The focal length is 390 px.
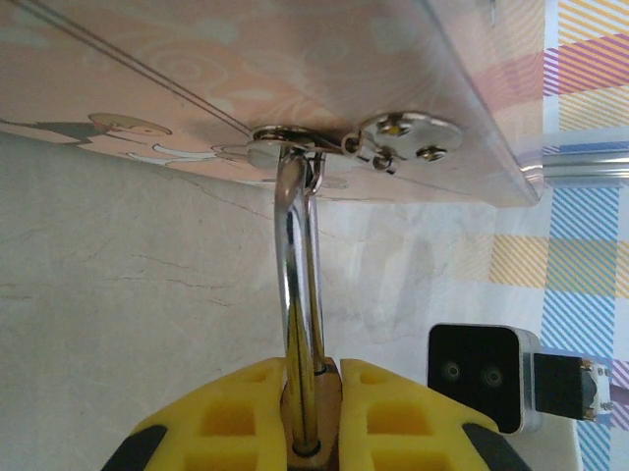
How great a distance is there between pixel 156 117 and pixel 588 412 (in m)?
0.177

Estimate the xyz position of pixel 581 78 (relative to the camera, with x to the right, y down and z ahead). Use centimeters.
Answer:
(34.2, -19.8, 47.8)

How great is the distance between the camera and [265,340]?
0.527 ft

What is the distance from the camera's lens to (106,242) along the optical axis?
10.3 cm

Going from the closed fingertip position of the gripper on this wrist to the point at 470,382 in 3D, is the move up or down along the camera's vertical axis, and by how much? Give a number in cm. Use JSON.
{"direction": "down", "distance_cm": 2.7}

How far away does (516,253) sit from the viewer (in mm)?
642

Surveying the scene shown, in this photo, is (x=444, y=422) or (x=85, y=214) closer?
(x=444, y=422)

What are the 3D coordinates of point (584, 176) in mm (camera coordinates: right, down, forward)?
(444, -98, 615)

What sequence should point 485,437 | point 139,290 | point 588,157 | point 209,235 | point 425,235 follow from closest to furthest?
point 485,437
point 139,290
point 209,235
point 425,235
point 588,157

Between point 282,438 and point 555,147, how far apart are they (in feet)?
2.320

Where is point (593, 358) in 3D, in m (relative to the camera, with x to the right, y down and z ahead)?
(0.403, 0.173, 0.541)

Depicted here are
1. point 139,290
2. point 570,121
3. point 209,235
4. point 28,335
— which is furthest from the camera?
point 570,121

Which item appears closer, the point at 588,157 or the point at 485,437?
the point at 485,437

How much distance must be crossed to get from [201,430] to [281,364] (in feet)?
0.072

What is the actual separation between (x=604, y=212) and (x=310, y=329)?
0.701m

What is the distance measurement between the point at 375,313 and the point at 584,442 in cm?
47.5

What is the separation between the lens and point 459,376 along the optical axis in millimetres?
167

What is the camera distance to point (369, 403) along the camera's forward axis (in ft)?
0.225

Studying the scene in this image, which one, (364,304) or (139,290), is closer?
(139,290)

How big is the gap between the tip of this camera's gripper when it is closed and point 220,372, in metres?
0.060

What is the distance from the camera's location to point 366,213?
230mm

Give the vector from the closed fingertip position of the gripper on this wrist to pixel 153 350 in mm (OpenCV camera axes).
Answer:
(-48, 0, 25)

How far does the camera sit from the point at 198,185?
127mm

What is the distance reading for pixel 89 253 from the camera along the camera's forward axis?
0.327 ft

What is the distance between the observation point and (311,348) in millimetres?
73

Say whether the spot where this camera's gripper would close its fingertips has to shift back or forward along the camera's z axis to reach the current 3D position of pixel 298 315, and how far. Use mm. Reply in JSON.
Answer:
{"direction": "back", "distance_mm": 21}

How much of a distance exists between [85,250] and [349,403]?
0.249ft
